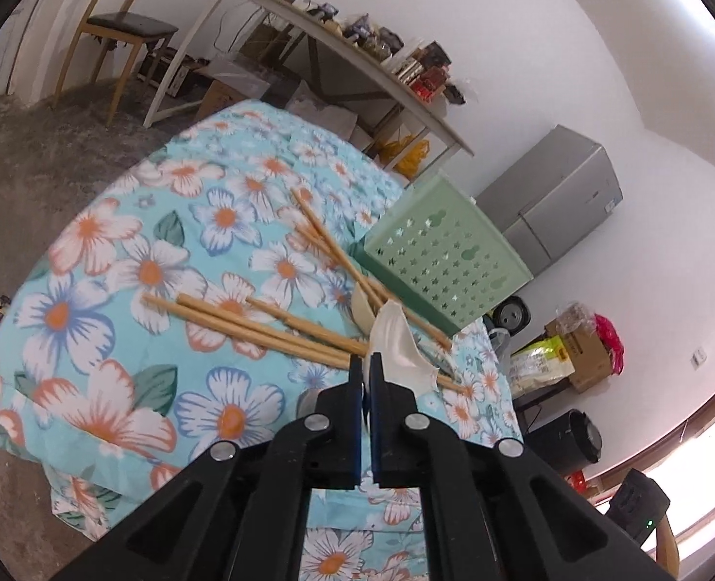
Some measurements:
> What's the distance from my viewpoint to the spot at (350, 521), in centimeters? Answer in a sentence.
It's about 14 cm away.
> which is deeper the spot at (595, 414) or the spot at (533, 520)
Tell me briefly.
The spot at (595, 414), I'd say.
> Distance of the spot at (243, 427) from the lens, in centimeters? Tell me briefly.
14 cm.
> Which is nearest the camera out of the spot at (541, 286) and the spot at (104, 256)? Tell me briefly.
Should be the spot at (104, 256).
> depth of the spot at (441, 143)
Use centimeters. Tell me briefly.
206 cm.
